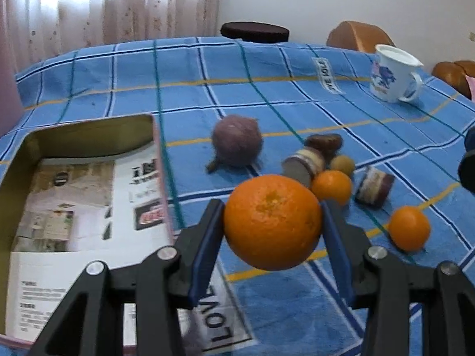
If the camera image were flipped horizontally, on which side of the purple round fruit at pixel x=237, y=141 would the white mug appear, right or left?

Left

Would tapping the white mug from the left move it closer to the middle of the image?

No

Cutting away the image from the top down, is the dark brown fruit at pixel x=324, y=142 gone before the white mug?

No

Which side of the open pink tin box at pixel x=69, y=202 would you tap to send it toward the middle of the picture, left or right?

Left

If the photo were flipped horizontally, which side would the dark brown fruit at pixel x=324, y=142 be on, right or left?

Left

